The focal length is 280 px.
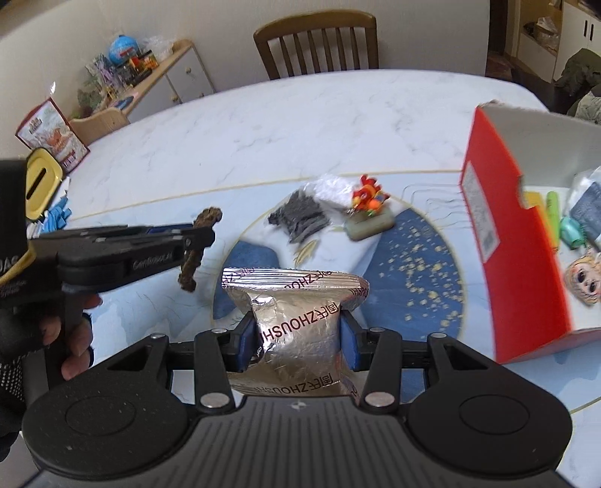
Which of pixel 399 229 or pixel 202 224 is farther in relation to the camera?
pixel 399 229

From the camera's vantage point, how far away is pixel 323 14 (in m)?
0.730

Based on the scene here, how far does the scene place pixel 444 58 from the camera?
0.886 metres

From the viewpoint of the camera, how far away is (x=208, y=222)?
0.790 ft

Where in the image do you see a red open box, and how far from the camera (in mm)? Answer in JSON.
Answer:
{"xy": [499, 240], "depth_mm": 191}

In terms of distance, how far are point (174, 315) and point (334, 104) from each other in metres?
0.387

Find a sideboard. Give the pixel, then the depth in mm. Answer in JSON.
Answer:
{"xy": [165, 82], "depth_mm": 768}

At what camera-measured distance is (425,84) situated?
0.399 meters

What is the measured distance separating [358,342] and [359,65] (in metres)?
1.110

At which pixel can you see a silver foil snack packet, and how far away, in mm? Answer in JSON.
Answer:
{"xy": [296, 323], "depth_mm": 126}

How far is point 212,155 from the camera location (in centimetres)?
41.0

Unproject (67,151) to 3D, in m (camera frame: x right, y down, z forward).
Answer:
(-0.637, -0.273, 0.545)

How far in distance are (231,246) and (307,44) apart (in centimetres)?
97.0

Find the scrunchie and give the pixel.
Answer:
[189,268]

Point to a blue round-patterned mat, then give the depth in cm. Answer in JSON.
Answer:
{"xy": [412, 262], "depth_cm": 25.1}

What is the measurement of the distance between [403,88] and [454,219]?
283 mm

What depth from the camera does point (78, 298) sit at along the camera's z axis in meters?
0.135

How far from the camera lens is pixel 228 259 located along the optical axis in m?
0.301

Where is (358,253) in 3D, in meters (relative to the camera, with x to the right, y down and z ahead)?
(0.059, 0.003, 0.269)

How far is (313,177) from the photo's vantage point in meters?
0.335

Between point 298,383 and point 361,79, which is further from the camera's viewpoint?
point 361,79

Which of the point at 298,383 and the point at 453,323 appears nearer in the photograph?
the point at 298,383
